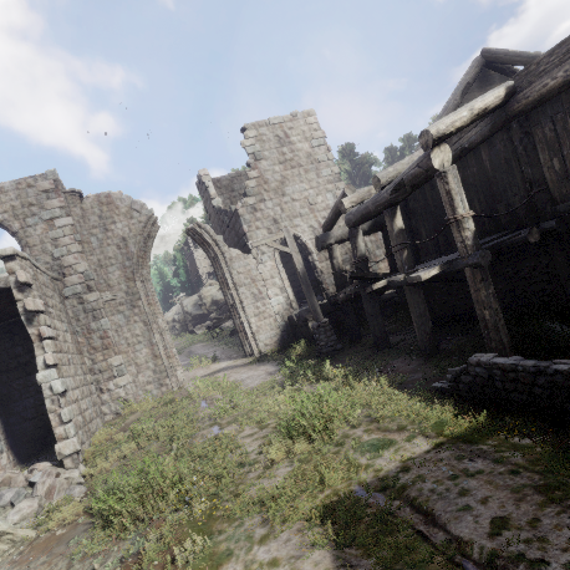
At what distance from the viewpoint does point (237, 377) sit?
48.9ft

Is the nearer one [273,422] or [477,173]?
[273,422]

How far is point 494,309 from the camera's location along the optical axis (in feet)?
27.0

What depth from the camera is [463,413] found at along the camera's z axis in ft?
21.9

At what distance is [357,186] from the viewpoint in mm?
57685

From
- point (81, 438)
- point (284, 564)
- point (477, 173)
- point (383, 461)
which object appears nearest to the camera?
point (284, 564)

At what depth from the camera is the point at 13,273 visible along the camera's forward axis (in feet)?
36.9

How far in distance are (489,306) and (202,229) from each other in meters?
13.3

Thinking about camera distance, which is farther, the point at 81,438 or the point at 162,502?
the point at 81,438

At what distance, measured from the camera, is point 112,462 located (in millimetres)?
9918

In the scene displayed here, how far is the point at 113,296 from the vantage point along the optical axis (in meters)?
16.6

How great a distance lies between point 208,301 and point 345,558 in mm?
48379

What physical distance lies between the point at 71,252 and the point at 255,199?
8.66 meters

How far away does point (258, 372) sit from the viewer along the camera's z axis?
569 inches

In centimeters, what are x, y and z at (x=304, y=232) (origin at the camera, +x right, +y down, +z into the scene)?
(91, -260, 2005)

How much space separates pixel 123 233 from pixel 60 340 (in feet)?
20.1

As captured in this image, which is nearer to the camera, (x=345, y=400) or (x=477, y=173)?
(x=345, y=400)

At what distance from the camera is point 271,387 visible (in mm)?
11752

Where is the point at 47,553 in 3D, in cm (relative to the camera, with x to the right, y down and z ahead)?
(-408, 461, 644)

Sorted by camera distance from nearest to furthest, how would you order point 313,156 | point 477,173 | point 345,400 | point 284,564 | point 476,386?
point 284,564
point 476,386
point 345,400
point 477,173
point 313,156

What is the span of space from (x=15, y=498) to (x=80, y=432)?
3.14 m

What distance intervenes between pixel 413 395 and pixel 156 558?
5551mm

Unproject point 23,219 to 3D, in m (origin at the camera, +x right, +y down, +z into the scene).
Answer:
(-10.84, -2.68, 15.95)
